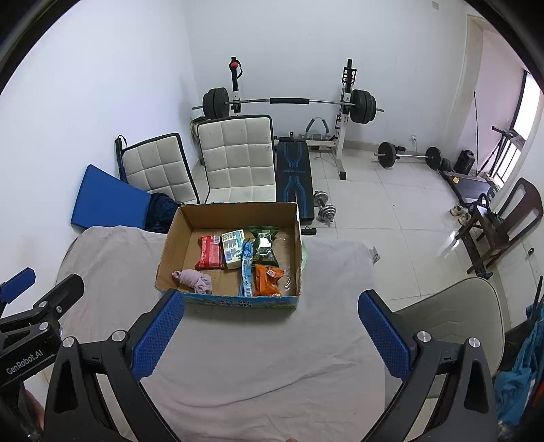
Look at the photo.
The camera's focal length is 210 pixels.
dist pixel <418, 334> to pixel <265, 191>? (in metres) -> 1.127 metres
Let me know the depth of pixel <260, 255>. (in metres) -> 0.516 metres
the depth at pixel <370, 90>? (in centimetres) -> 154.0 centimetres
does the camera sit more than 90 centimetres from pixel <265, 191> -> yes
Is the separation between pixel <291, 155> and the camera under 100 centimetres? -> no
